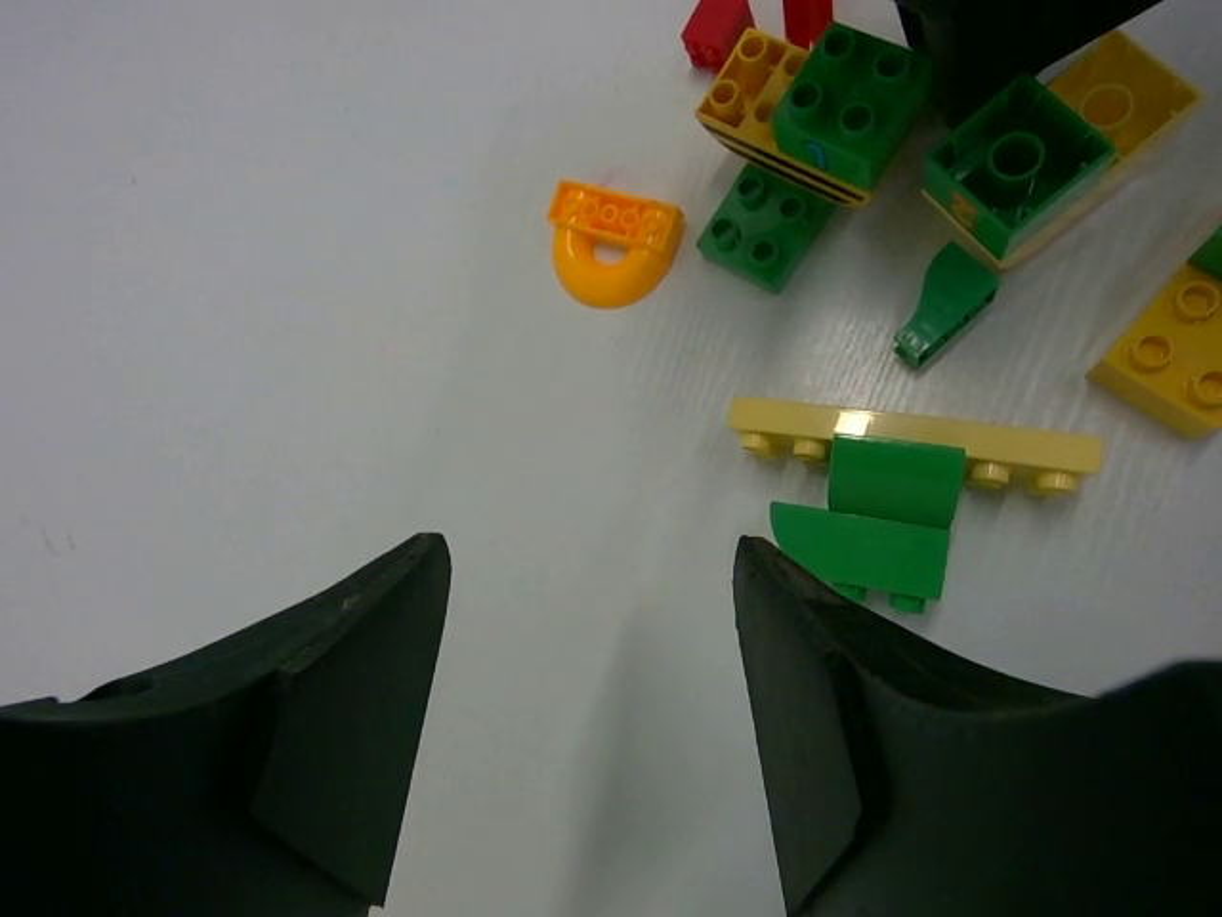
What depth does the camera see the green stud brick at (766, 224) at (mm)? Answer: 244 mm
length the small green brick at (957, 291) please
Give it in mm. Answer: 32 mm
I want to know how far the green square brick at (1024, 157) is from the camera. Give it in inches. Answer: 7.6 in
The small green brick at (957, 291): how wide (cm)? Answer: 1.6 cm
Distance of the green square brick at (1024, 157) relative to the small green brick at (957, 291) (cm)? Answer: 3.8 cm
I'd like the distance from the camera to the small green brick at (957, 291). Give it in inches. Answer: 8.5 in
